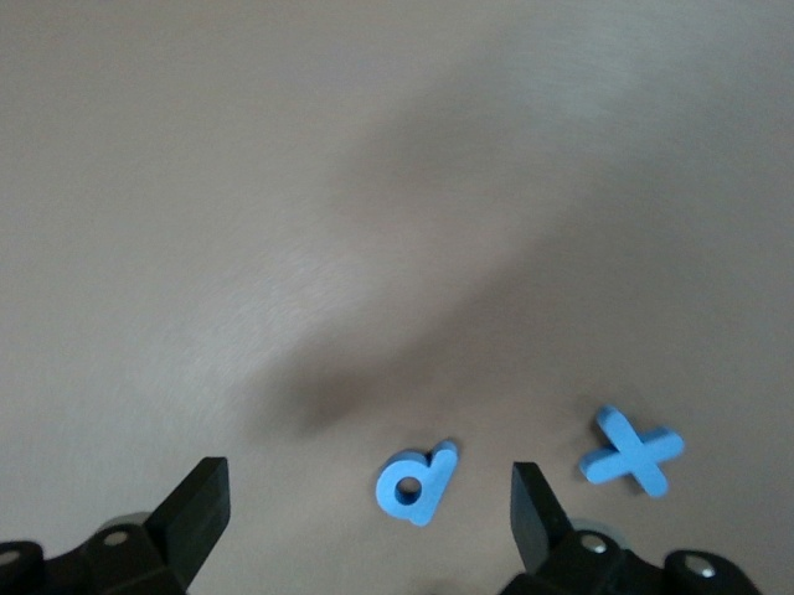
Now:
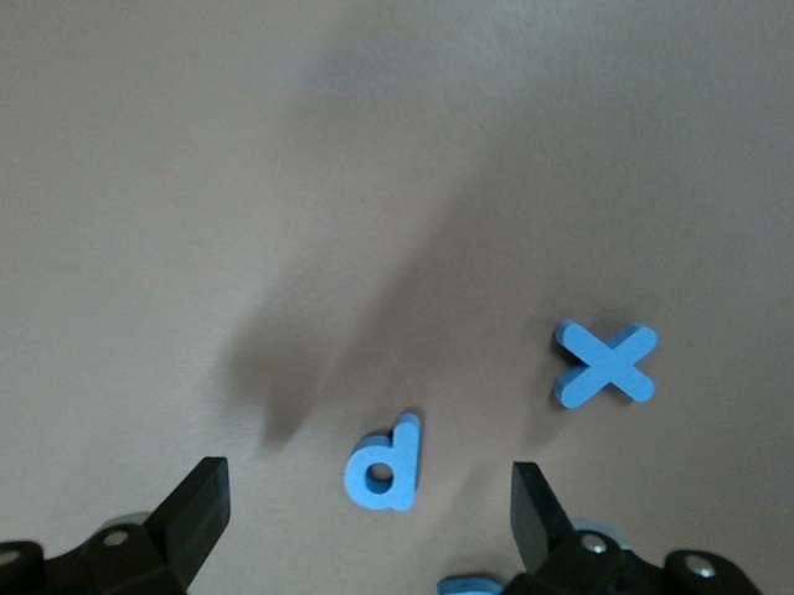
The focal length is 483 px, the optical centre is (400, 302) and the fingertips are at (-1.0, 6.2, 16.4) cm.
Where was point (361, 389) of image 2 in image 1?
[406, 408]
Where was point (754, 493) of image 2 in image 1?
out of view
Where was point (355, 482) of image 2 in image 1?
[385, 490]
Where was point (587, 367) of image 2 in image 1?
[616, 452]
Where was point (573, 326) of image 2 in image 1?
[616, 413]
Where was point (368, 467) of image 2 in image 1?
[400, 479]
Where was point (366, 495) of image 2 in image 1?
[392, 503]
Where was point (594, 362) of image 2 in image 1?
[624, 450]
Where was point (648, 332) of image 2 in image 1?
[677, 440]
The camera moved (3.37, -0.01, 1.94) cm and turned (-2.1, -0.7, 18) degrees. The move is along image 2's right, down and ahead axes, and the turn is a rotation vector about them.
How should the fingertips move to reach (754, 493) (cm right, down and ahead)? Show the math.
Match in image 1: out of view, so can't triangulate
Estimated depth ≈ 17.6 cm
Right of the camera ≈ 13.1 cm
Down from the camera ≈ 7.1 cm
From the fingertips = (right, down, depth) - fingertips = (13.1, 7.1, 17.6) - (-1.0, 6.2, 16.4) = (14.1, 0.9, 1.2) cm
Is that point where the fingertips would close? no
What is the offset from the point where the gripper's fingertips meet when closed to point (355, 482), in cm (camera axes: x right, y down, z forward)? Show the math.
Match in image 1: (385, 490)
Lens distortion: small
Without the rotation = (385, 490) rotated by (2.1, 0.7, -18) degrees = (446, 465)
Disparity in x = 446 - 355 = 91 px
Pixels from centre = 446 - 400 = 46 px
Depth = (focal length × move right - pixels from centre × move ahead) / disparity = (483 × 3.37 - 46 × 1.94) / 91 = (1627.71 - 89.24) / 91 = 1538.47 / 91 = 16.9 cm
Right of the camera = (x - centre x) × depth / focal length = (355 - 400) × 16.9 / 483 = -1.6 cm
Down from the camera = (y - centre y) × depth / focal length = (482 - 302) × 16.9 / 483 = 6.3 cm
From the fingertips = (right, down, depth) - fingertips = (-1.6, 6.3, 16.9) - (-1.0, 6.2, 16.4) = (-0.6, 0.1, 0.5) cm
Is that point where the fingertips would close? yes
